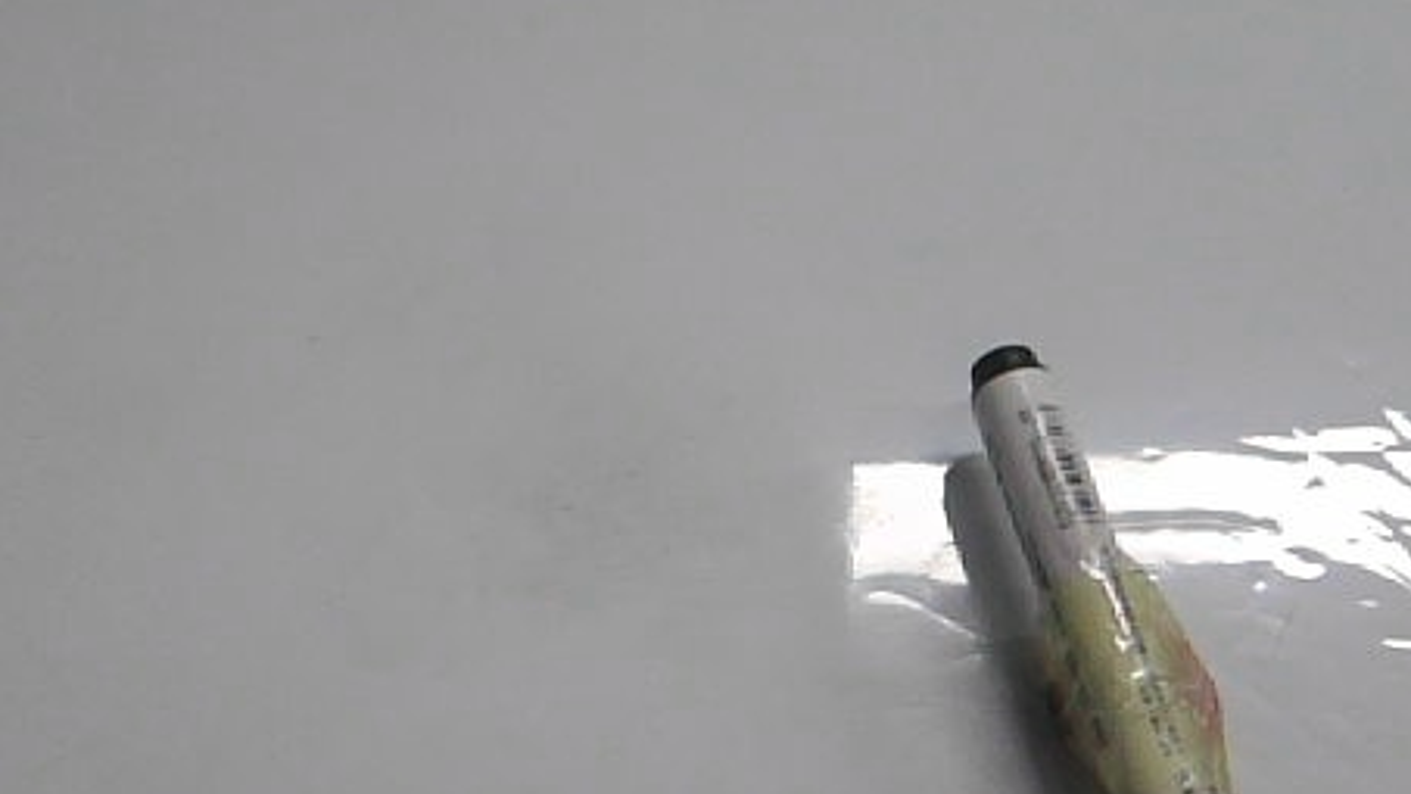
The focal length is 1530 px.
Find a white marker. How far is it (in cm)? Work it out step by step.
Location: (1119, 695)
Opposite edges: (1069, 731), (1203, 665)
Size in pixels = sqrt((1203 - 1069)**2 + (731 - 665)**2) = 149 px
Real size ~ 2.8 cm
Depth = focal length * real size / size in pixels = 1530 * 2.8 / 149 = 28.8 cm
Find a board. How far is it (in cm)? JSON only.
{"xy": [219, 537], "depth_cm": 30.1}
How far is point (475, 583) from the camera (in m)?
0.30
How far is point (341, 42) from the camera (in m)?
0.35
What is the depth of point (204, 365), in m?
0.32
